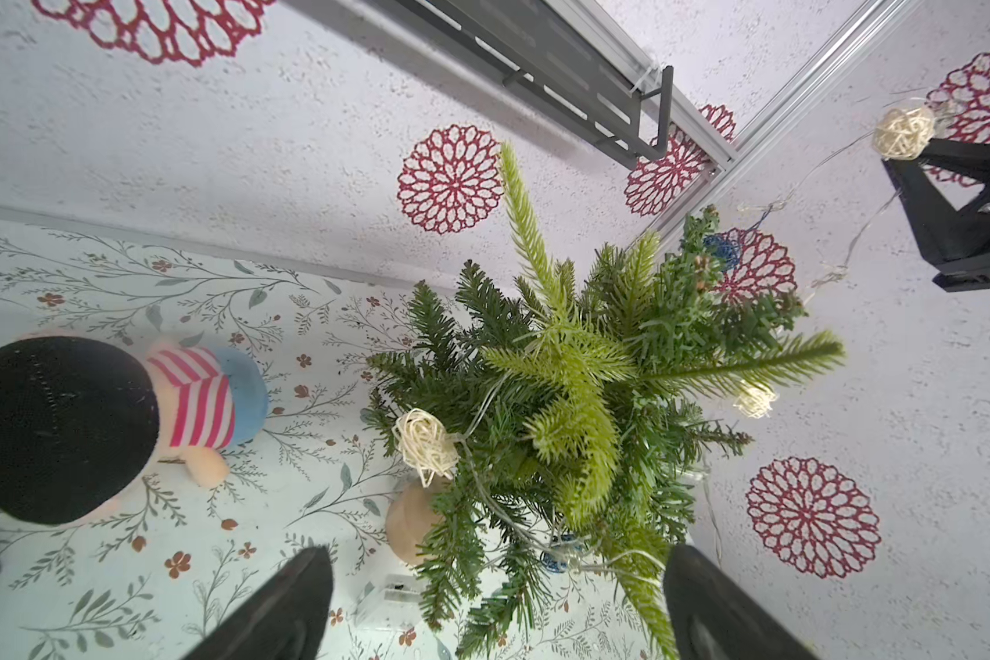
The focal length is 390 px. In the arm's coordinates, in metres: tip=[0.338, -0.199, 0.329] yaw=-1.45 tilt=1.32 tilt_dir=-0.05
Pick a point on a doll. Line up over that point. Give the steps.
Doll: pixel (99, 422)
Going straight down, the gripper lands: below the picture
Error right in the picture ~ -0.165 m
Error up in the picture ~ 0.117 m
Picture right, in the arm's axes = (cos(yaw), sin(yaw)) = (cos(-1.45), sin(-1.45)) = (0.121, -0.993)
Picture up, in the arm's axes = (-sin(yaw), cos(yaw)) = (0.993, 0.121)
Move = error right * picture right + error up * picture up = -0.165 * (0.121, -0.993) + 0.117 * (0.993, 0.121) = (0.096, 0.178) m
Goal = tip + move = (0.338, -0.199) + (0.096, 0.178) = (0.434, -0.021) m
Length of the move = sqrt(0.096**2 + 0.178**2) = 0.202 m
Already lined up (within 0.02 m)? 0.202 >= 0.02, so no
